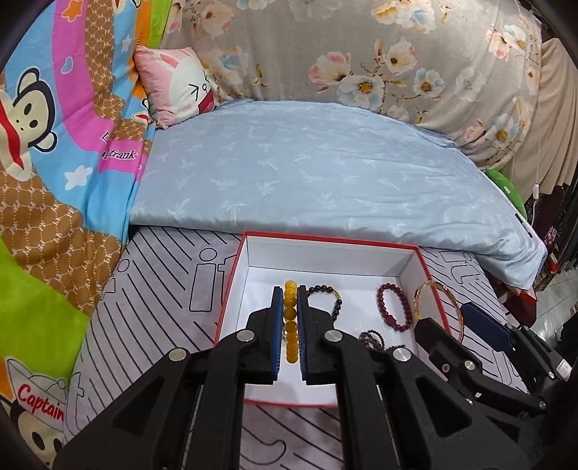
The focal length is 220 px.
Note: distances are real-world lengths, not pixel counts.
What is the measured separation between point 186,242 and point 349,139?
1.856 feet

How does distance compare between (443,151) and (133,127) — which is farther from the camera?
(443,151)

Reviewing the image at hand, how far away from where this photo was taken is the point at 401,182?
0.464 meters

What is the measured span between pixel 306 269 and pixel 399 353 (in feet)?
0.771

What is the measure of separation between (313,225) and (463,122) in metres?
1.107

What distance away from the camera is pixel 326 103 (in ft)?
2.883

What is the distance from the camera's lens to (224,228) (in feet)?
1.056

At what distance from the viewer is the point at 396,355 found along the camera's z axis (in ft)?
0.200

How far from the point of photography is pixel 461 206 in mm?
435

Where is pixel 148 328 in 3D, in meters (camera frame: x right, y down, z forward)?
(-0.169, 0.111, 0.210)

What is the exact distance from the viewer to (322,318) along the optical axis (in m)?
0.091

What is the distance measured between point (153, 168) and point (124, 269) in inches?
9.84

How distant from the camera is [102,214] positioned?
0.279 m

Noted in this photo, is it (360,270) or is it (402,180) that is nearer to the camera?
(360,270)

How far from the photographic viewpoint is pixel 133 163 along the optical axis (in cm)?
36.0

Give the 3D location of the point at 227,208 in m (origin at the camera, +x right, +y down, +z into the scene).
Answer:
(-0.095, -0.041, 0.330)

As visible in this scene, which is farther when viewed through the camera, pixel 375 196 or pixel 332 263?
pixel 375 196
